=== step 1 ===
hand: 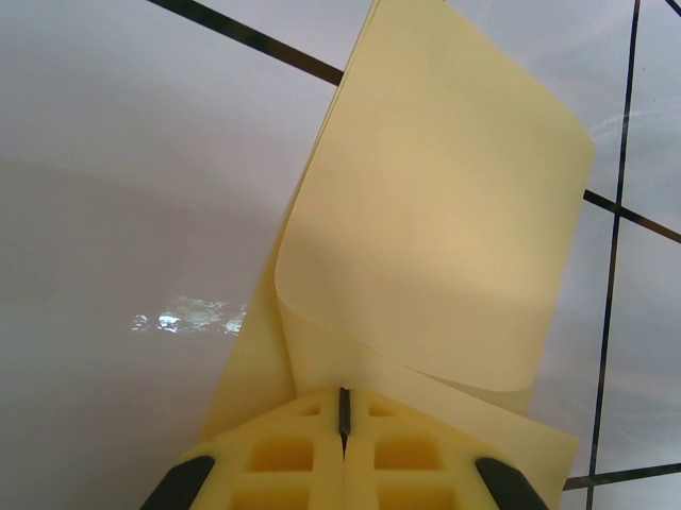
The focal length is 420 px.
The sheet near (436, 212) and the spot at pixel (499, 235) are twenty-six millimetres apart.
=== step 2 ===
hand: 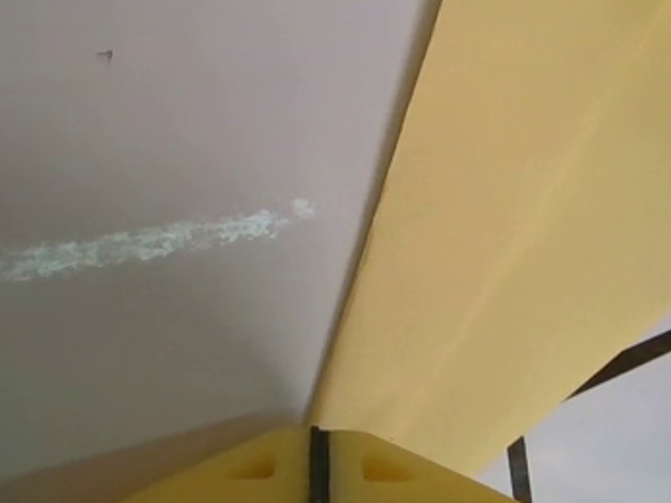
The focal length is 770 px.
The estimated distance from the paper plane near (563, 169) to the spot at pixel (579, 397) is thirty-eight millimetres.
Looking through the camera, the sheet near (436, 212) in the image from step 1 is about one hundred twelve millimetres away.
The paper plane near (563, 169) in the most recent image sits one hundred twenty-seven millimetres from the camera.
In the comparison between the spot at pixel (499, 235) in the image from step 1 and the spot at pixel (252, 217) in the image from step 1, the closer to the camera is the spot at pixel (252, 217) in the image from step 1.
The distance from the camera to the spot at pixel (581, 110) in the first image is one hundred forty-seven millimetres.
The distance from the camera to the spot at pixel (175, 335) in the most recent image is eighty-nine millimetres.
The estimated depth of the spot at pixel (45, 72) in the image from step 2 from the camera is seventy-nine millimetres.
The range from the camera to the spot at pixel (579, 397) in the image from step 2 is one hundred thirty millimetres.
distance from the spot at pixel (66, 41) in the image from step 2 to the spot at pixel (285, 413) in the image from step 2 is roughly fifty-two millimetres
